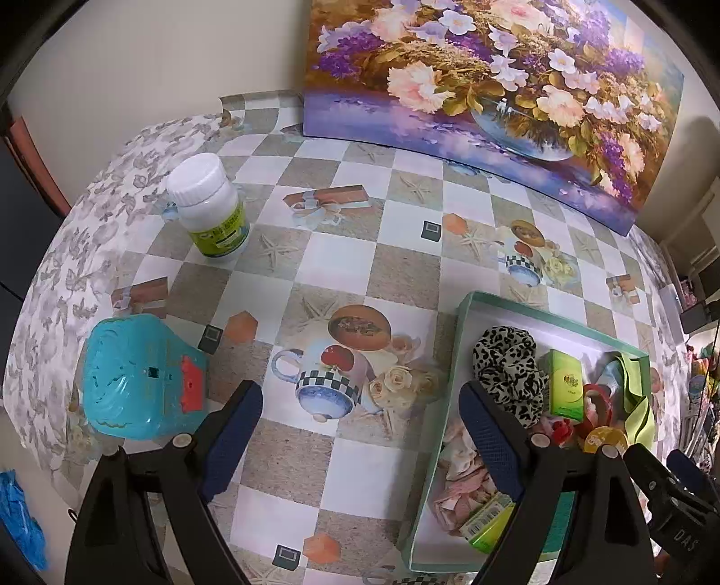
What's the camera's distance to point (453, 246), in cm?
27.1
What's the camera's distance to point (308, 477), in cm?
18.1
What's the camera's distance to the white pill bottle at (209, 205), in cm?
18.4
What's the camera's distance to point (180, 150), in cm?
34.0
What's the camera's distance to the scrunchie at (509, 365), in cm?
18.3
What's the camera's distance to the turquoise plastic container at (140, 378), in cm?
12.1
